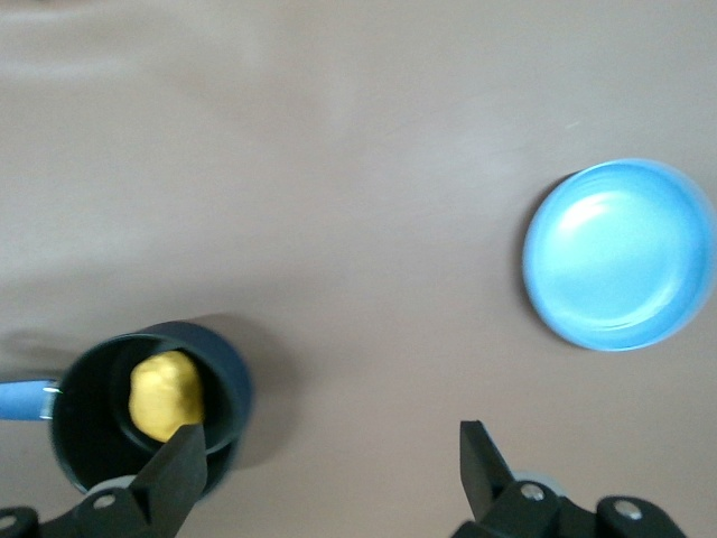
what's the side-to-side gap from the fingers to the light-blue plate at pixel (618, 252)
Tell me briefly. 287 mm to the right.
The yellow potato — how far ahead of the fingertips along the approach axis? Tell me briefly. 244 mm forward.
Along the approach direction, how far is the light-blue plate past the fingertips? Answer in a sentence. That'd be 297 mm.
